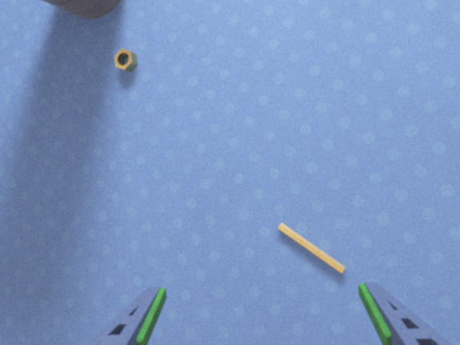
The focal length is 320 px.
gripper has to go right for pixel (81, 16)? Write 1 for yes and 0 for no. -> 0
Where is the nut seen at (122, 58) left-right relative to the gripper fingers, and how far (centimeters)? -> Left by 9.3cm
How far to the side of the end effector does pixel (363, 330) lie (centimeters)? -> Right by 5.4cm
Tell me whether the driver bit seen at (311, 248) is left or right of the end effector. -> Right
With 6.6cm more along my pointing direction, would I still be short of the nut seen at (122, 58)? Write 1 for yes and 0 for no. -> 1
